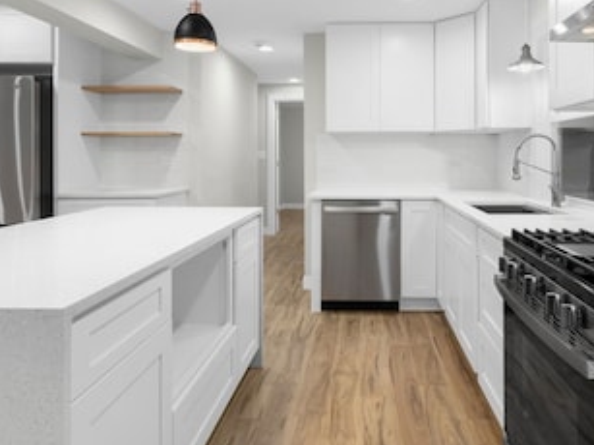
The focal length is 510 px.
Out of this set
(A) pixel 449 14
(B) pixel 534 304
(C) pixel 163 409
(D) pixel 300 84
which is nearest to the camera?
(B) pixel 534 304

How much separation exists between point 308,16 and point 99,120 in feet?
7.18

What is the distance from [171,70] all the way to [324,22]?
1.55 metres

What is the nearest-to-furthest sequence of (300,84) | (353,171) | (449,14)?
(449,14) → (353,171) → (300,84)

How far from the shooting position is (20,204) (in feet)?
14.0

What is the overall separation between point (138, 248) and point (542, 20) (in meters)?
2.88

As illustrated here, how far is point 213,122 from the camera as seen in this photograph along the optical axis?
18.8 feet

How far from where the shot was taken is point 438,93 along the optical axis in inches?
161

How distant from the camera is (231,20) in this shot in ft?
14.6

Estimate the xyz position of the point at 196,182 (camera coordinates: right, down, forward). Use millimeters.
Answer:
(-922, -427, 5301)

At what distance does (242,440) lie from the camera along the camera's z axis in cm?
246

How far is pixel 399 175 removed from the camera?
15.1 ft

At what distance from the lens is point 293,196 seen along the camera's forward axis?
10.8 metres

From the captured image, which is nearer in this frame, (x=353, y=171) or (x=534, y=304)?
(x=534, y=304)

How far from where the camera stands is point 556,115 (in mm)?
2963

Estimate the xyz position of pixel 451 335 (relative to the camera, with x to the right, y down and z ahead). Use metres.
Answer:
(1.07, 0.75, 3.48)

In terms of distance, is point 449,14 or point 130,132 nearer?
point 449,14

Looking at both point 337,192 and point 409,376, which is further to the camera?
point 337,192

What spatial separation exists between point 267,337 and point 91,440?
93.6 inches

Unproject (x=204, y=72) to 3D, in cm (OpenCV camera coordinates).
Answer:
(-91, -156, 538)

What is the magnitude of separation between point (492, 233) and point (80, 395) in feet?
5.36

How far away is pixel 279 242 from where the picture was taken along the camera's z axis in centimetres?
749

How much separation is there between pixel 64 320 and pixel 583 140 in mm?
2584
